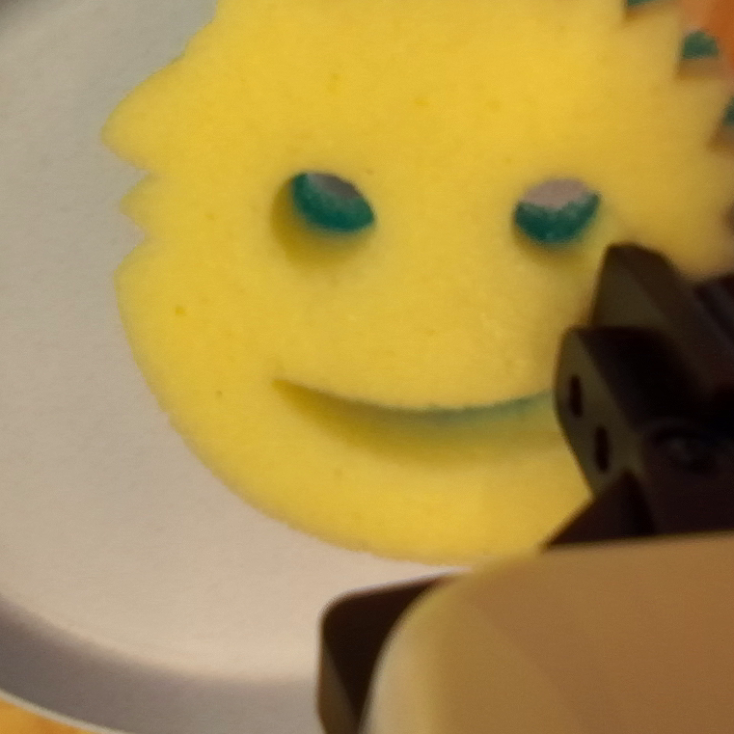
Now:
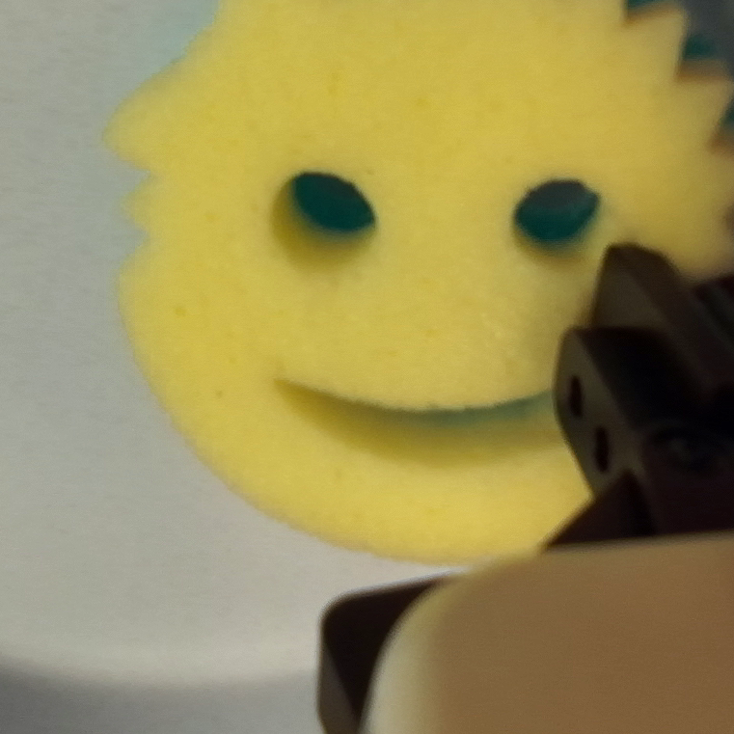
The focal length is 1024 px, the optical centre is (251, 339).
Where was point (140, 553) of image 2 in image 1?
[219, 553]
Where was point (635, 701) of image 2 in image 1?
on the gripper
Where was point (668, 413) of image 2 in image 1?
on the gripper
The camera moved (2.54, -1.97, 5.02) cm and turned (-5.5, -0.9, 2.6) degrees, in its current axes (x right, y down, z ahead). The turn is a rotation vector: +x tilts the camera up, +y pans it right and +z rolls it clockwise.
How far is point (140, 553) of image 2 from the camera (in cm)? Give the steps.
In image 1: (219, 553)
Lens distortion: small
Without the rotation = (219, 553) rotated by (5.5, 0.9, -2.6) degrees = (243, 453)
Disparity in x = 243 - 140 = 103 px
Pixels from centre = 243 - 251 = -8 px
Depth = (focal length * move right - pixels from centre * move ahead) / disparity = (1024 * 2.54 - (-8) * 5.02) / 103 = (2600.96 - (-40.16)) / 103 = 2641.12 / 103 = 25.6 cm
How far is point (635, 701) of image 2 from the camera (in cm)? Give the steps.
In image 1: it moves with the camera, so can't triangulate
Depth ≈ 6.7 cm
